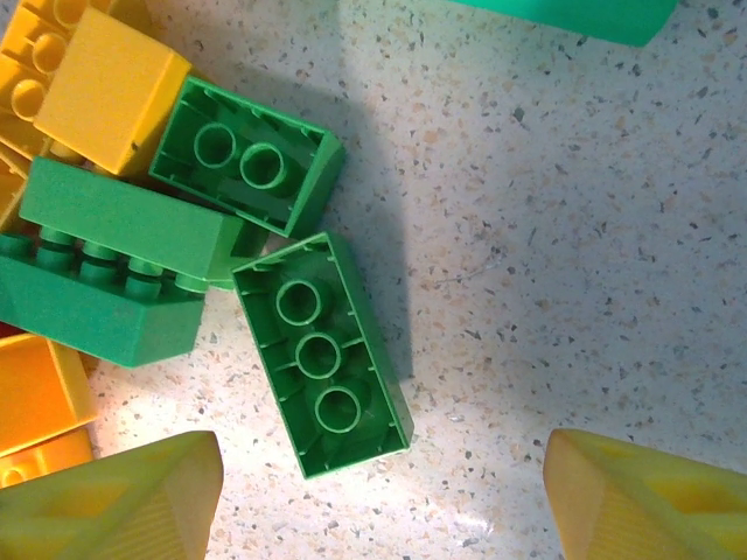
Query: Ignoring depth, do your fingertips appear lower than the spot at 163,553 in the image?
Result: no
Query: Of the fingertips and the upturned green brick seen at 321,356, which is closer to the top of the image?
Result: the upturned green brick seen at 321,356
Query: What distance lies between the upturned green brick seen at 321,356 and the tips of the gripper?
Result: 46 millimetres
